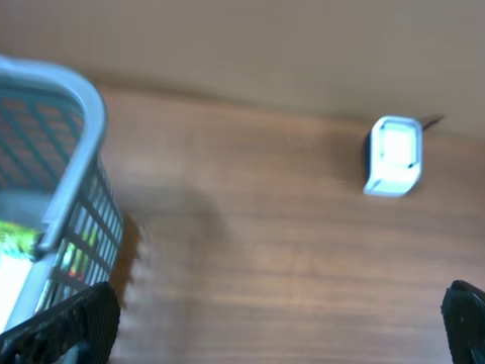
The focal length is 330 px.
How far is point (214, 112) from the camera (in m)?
0.67
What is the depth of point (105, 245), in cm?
42.0
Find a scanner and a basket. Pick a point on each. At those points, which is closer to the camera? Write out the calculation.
Scanner: pixel (393, 156), depth ≈ 59.5 cm
Basket: pixel (71, 112), depth ≈ 34.2 cm
Depths: 34.2 < 59.5
Closer: basket
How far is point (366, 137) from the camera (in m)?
0.66
